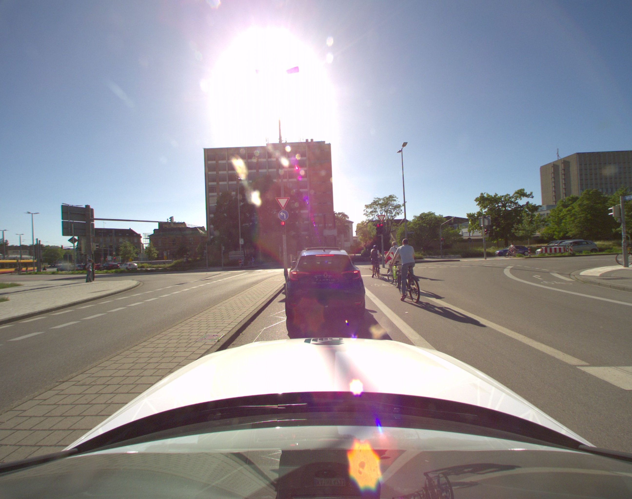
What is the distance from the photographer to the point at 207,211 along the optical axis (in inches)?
3117

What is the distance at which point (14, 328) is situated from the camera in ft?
18.7

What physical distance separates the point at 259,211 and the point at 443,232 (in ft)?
125

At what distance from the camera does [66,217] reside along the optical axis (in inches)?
724

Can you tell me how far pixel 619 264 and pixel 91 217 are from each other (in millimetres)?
35723

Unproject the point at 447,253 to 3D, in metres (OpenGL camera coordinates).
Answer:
(23.44, -0.95, -43.52)

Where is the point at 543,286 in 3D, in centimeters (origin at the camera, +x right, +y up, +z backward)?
(827, -139, -875)

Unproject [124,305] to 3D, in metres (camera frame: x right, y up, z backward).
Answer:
(-6.52, -1.87, -7.87)

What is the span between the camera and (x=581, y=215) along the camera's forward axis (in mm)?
46285

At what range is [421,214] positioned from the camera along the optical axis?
45395mm

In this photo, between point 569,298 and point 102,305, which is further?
point 102,305

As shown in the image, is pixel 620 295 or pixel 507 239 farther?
pixel 507 239

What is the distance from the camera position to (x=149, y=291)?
11.1 metres

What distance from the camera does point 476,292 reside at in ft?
25.7

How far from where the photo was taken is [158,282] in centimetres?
1601

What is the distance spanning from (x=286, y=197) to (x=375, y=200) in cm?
5638

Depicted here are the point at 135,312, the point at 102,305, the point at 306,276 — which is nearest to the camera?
the point at 306,276

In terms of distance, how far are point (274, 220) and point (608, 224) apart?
63.9 m

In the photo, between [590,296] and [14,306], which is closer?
[590,296]

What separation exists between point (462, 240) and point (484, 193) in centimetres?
964

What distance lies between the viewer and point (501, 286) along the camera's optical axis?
8.90 meters

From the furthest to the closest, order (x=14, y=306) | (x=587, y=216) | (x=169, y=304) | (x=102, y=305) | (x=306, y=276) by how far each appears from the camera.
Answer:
(x=587, y=216), (x=14, y=306), (x=102, y=305), (x=169, y=304), (x=306, y=276)

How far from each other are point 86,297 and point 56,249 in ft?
230
